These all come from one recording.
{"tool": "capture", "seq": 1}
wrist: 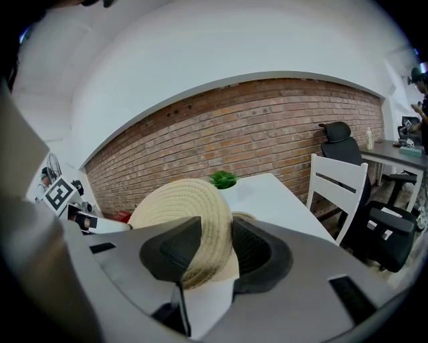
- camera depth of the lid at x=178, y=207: 13.6 centimeters.
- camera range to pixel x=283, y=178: 72.2 centimeters.
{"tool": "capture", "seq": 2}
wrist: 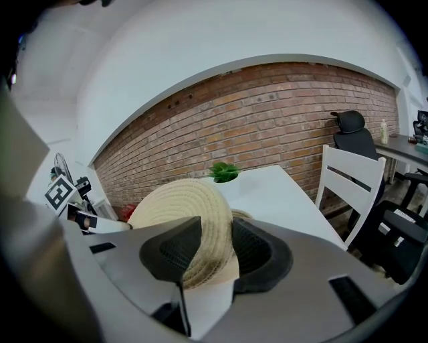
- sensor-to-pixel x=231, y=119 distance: 64.0 centimeters.
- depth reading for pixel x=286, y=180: 41.6 centimeters.
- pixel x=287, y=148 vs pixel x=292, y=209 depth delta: 34.7 centimeters.
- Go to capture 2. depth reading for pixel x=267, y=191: 39.6 centimeters.
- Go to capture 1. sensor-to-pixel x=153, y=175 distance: 89.7 centimeters.
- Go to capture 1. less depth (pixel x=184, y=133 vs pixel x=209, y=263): Pixel x=209, y=263.
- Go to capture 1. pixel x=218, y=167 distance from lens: 78.1 centimeters.
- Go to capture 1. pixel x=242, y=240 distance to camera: 8.6 centimeters.
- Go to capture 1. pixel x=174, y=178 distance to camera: 86.2 centimeters.
